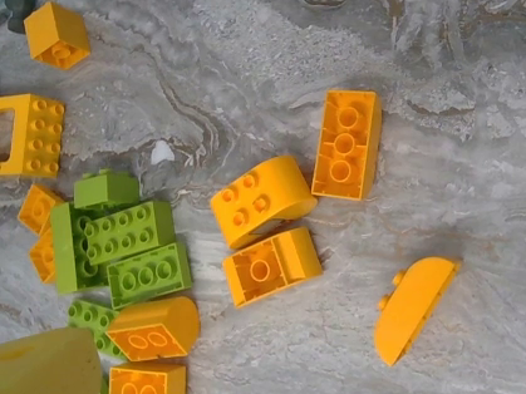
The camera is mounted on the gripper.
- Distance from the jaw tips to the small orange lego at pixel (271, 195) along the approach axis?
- Moving straight along its axis, the tool tip reaches the level of the small orange lego at pixel (271, 195) after 0.180m.
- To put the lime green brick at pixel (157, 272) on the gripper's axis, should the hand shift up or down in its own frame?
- To aim directly at the lime green brick at pixel (157, 272), the end effector must shift, in its own frame, down.
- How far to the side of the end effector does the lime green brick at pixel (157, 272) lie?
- Taken left-right from the claw, the lime green brick at pixel (157, 272) is located 0.122m left.
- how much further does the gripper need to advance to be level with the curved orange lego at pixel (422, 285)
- The fingertips would come level with the curved orange lego at pixel (422, 285) after a forward move of 0.131m.
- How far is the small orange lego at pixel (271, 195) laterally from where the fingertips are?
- The lateral move that lines the hand up with the small orange lego at pixel (271, 195) is 0.036m left.
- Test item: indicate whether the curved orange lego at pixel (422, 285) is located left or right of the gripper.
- Compared with the jaws, the curved orange lego at pixel (422, 285) is off to the right.
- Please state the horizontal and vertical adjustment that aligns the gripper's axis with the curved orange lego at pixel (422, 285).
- The sideways and vertical offset from the gripper's axis to the curved orange lego at pixel (422, 285) is 0.045m right and 0.093m down.
